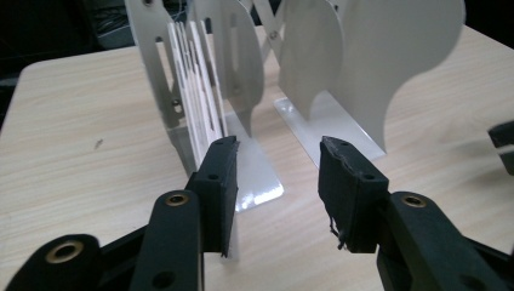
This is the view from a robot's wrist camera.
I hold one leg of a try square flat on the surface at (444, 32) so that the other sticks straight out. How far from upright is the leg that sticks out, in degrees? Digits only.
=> 88
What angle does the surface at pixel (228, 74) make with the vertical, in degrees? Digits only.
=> 2
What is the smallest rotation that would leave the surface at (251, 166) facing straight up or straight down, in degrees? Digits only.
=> 0
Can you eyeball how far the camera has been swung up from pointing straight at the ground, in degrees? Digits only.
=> 40
